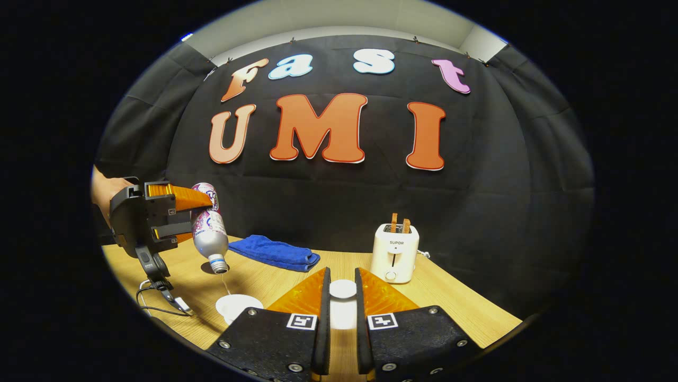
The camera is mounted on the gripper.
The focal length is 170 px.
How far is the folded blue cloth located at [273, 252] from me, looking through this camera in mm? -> Roughly 521 millimeters
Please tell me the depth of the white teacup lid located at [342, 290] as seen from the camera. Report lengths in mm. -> Roughly 107 millimeters
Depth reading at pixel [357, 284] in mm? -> Roughly 113 millimeters
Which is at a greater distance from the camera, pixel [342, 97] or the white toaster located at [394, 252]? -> Pixel [342, 97]
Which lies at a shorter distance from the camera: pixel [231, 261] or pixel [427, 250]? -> Pixel [231, 261]
